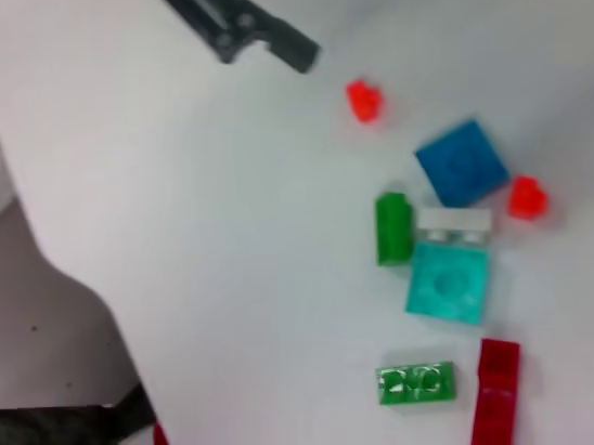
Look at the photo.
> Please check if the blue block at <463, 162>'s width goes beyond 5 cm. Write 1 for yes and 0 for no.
0
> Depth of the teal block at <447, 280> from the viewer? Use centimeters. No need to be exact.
28 cm
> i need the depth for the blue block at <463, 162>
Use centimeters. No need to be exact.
30 cm
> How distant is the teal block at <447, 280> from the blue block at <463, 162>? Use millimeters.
54 mm
